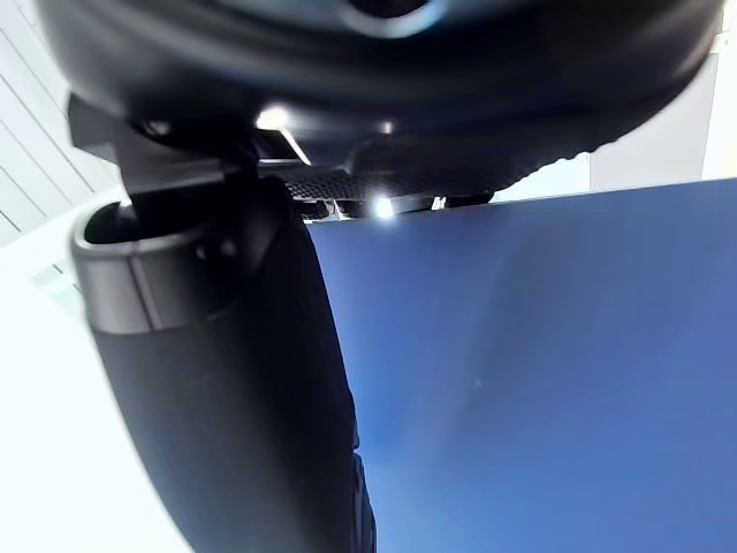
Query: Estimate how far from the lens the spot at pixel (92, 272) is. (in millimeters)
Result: 48
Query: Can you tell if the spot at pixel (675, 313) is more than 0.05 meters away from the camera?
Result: yes
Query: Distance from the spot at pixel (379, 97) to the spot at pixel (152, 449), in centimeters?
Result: 6.7
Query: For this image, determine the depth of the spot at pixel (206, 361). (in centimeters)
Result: 5.2
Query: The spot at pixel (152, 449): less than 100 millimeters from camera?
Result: yes
